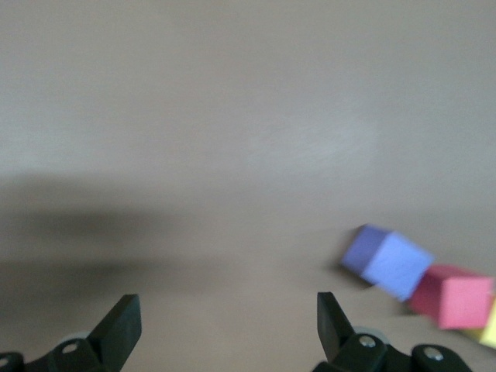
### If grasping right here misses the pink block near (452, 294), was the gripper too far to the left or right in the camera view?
Left

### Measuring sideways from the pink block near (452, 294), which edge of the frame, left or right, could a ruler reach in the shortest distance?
Right

